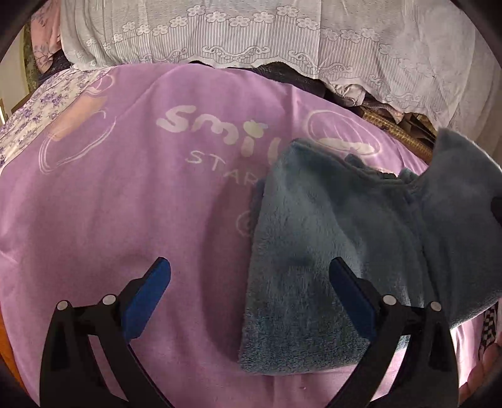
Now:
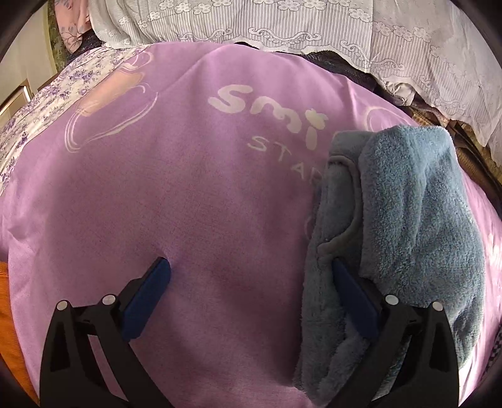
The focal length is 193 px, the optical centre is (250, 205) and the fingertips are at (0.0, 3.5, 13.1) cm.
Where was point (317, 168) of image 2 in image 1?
[252, 171]
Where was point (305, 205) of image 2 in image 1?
[239, 205]
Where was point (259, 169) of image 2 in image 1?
[194, 179]
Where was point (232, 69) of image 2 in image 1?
[181, 91]
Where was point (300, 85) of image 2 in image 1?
[243, 98]
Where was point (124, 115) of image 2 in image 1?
[88, 140]
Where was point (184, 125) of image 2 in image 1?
[136, 146]
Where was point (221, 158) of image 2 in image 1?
[166, 172]
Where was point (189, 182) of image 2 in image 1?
[141, 196]
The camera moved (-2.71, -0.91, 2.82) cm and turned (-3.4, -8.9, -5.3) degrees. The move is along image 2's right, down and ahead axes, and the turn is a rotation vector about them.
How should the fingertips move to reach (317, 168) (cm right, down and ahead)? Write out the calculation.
In image 1: (252, 171)
Lens distortion: too large to triangulate
Depth by eye ≈ 17.9 cm
Right of the camera ≈ 6.6 cm
Down from the camera ≈ -3.7 cm
From the fingertips = (right, down, depth) − fingertips = (6.6, -3.7, 17.9) − (0.0, 3.5, 13.1) = (6.6, -7.2, 4.8) cm
Between the fingers? no
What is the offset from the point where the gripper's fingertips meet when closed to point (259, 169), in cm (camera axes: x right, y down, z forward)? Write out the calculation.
In image 1: (194, 179)
Lens distortion: too large to triangulate
Depth by eye ≈ 15.6 cm
Right of the camera = (x − centre x) × depth ÷ focal length = (259 − 250) × 15.6 ÷ 193 = 0.7 cm
Down from the camera = (y − centre y) × depth ÷ focal length = (169 − 205) × 15.6 ÷ 193 = -2.9 cm
From the fingertips = (right, down, depth) − fingertips = (0.7, -2.9, 15.6) − (0.0, 3.5, 13.1) = (0.7, -6.4, 2.5) cm
Between the fingers? no
